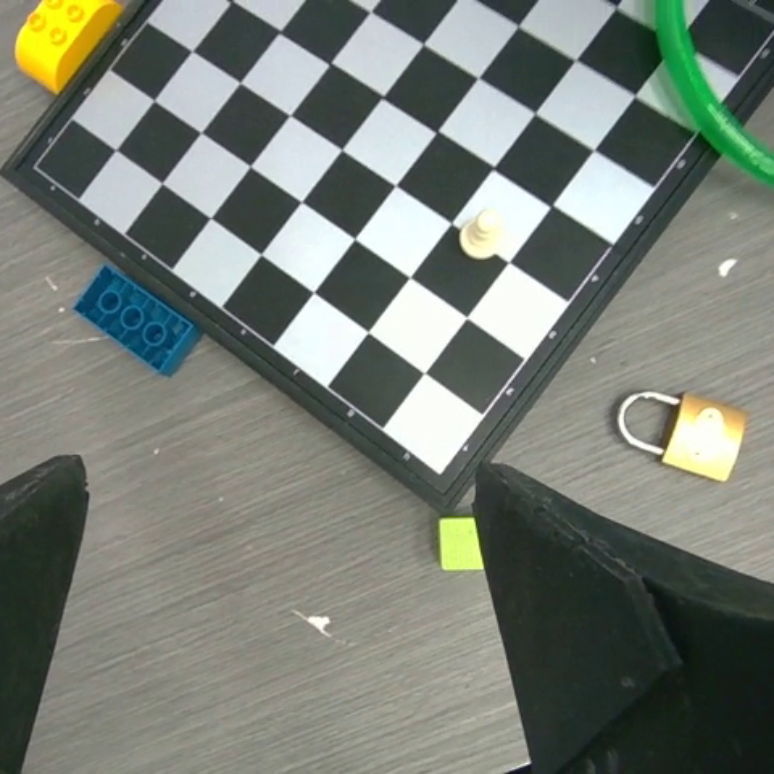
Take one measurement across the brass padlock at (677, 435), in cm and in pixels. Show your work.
Physical span: about 3.5 cm
Edge pixels: (668, 463), (690, 395)
Span in pixels = sqrt((690 - 668)^2 + (463 - 395)^2) = 71 px
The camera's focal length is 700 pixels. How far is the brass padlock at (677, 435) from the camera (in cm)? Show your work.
Depth = focal length * physical span / span in pixels = 700 * 3.5 / 71 = 34.5 cm
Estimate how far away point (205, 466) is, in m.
0.383
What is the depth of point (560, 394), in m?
0.361
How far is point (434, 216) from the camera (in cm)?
36.1
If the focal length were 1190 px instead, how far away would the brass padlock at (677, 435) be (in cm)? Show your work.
Depth = focal length * physical span / span in pixels = 1190 * 3.5 / 71 = 58.7 cm
